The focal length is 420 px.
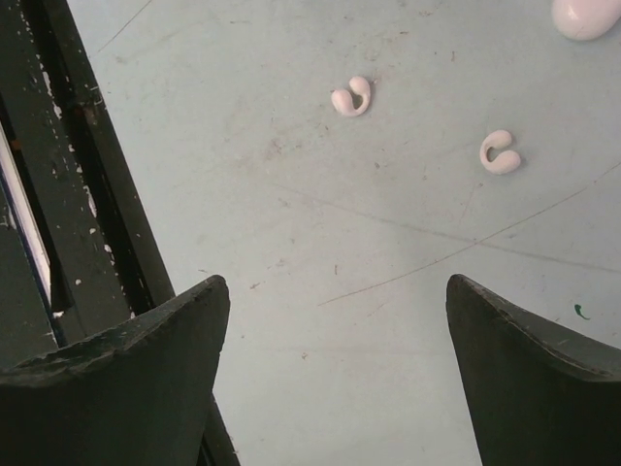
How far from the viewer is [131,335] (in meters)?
0.10

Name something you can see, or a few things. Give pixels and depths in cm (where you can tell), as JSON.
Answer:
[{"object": "black rail", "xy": [20, 194], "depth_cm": 32.5}, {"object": "white case", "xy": [586, 15]}]

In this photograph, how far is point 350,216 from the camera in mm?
285

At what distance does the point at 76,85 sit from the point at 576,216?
37.4 centimetres

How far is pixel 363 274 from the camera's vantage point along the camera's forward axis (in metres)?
0.28

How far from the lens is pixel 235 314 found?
0.30 metres

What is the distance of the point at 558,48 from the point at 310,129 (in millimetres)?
173

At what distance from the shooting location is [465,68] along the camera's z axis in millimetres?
274

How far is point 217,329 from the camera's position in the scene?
0.14m

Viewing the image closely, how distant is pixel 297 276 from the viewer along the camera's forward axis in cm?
29.0

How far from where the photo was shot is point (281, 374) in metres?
0.29

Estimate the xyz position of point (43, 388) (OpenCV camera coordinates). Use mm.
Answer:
(-37, 22, 60)

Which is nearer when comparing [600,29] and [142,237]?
[600,29]

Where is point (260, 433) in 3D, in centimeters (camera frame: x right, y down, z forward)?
(-3.4, 13.9, 29.1)

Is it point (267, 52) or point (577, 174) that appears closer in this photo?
point (577, 174)

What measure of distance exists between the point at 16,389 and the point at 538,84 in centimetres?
30.6

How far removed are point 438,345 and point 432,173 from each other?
0.11 m

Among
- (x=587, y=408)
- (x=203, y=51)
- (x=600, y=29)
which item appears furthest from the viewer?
(x=203, y=51)
